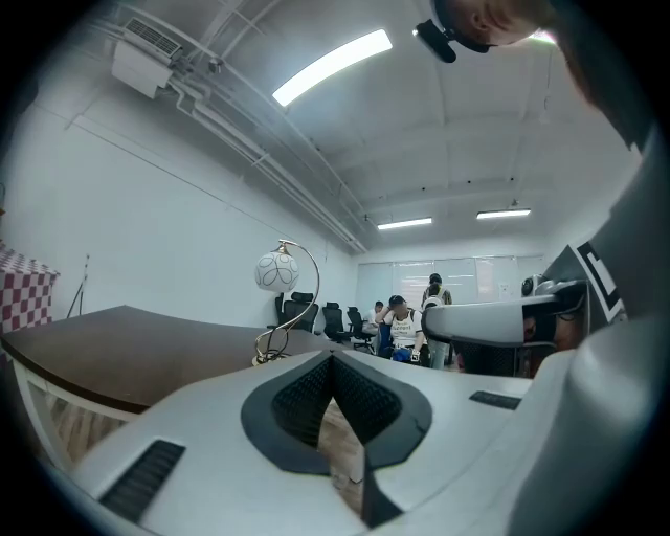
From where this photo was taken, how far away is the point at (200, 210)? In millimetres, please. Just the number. 1499
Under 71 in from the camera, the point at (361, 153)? No
